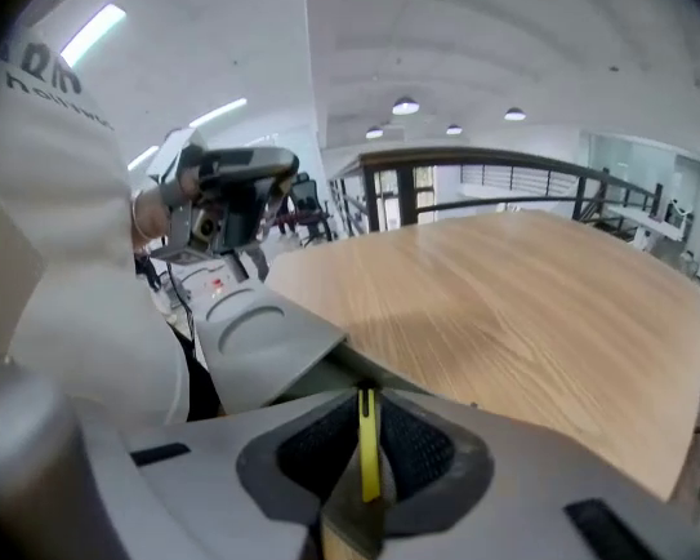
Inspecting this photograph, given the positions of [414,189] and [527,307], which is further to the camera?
[414,189]

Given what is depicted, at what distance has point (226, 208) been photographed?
0.683 ft

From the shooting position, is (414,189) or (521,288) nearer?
(521,288)

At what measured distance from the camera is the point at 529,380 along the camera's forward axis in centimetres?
13.8

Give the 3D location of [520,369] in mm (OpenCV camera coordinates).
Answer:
(180, 95, 151)

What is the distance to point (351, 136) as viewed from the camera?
5.436 metres

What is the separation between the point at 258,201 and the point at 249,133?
18.814 feet

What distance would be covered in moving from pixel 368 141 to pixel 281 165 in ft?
23.278

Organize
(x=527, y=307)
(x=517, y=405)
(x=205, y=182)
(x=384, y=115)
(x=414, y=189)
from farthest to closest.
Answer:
(x=384, y=115)
(x=414, y=189)
(x=527, y=307)
(x=205, y=182)
(x=517, y=405)

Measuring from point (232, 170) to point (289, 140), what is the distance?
5.294 meters

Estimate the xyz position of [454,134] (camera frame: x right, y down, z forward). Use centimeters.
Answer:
(343.5, -504.6, 530.6)

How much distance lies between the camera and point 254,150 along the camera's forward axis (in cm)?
17.1

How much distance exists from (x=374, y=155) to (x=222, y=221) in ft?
2.025

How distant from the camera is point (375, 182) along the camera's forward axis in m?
0.718

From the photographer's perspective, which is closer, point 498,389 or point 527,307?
point 498,389

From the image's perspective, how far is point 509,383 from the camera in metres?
0.144

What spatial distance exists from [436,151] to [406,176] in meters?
0.162

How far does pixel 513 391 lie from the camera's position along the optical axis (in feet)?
0.445

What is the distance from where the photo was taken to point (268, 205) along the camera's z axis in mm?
220

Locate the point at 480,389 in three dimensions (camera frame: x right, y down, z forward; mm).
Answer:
(129, 109, 153)

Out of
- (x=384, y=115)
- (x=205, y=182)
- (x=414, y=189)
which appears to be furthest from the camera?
(x=384, y=115)

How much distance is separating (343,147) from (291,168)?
7204 millimetres

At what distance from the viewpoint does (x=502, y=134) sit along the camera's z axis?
4.166 m
